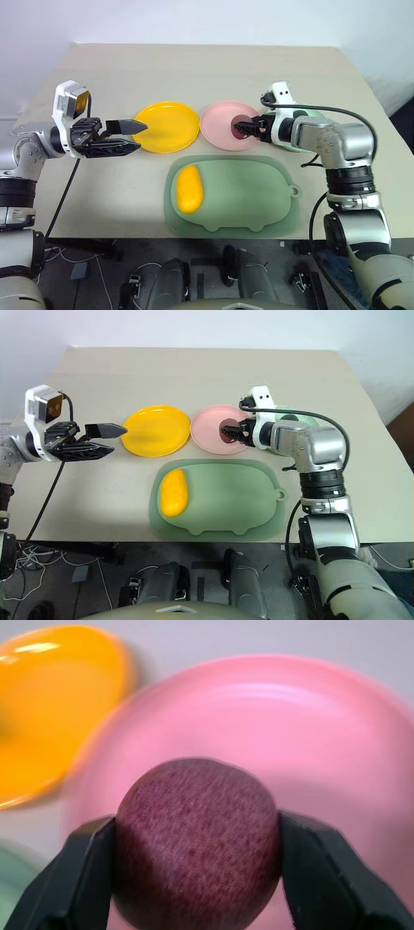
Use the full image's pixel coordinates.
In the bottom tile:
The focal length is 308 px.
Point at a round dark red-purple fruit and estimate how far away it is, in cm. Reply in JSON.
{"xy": [196, 851], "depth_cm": 8.2}
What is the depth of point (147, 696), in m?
0.223
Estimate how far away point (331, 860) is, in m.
0.067
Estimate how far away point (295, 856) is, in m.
0.084
